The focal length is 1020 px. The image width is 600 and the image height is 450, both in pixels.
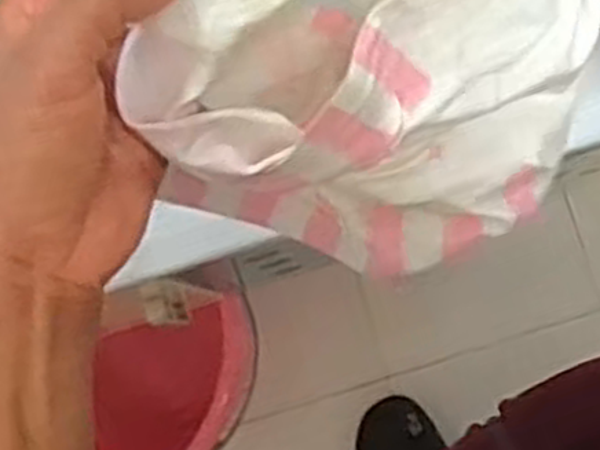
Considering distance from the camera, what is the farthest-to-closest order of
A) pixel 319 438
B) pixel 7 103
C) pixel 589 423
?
pixel 319 438, pixel 589 423, pixel 7 103

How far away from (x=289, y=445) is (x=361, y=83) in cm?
101.8

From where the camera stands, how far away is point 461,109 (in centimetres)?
34.9

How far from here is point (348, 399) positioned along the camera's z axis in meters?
1.33

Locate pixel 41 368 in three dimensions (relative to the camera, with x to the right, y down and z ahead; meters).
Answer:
(-0.078, 0.043, 0.325)

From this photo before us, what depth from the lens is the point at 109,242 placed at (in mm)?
338

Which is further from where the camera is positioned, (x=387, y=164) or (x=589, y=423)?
(x=589, y=423)

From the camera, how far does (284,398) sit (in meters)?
1.31

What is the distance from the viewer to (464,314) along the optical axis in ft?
4.40

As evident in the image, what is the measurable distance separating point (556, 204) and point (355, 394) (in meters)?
0.36

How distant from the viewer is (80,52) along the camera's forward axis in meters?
0.30

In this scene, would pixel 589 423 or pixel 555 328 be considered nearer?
pixel 589 423

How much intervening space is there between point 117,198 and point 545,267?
1059 millimetres

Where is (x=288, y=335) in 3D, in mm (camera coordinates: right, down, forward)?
(-13, 139, 1313)

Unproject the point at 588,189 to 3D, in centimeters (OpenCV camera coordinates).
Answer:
(37.2, -4.5, 128.6)

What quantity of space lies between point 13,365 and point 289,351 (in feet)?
3.29

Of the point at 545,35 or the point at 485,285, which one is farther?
the point at 485,285

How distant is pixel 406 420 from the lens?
1.27 metres

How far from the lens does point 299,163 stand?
0.35m

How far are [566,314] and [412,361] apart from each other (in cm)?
21.2

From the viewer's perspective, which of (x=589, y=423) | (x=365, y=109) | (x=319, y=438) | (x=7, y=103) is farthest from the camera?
(x=319, y=438)

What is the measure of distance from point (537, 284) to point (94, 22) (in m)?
1.11

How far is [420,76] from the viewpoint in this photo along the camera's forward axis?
0.36 meters
